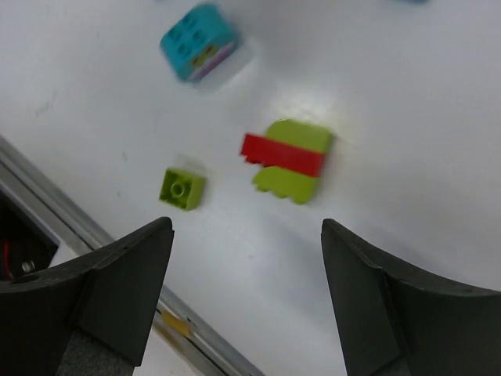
Only counting the approach direction, the lime green lego at pixel column 182, row 191 is forward of the fingertip plane by 10 cm.
Aligning the TCP with the lime green lego at pixel column 182, row 191 requires a shift to the left.
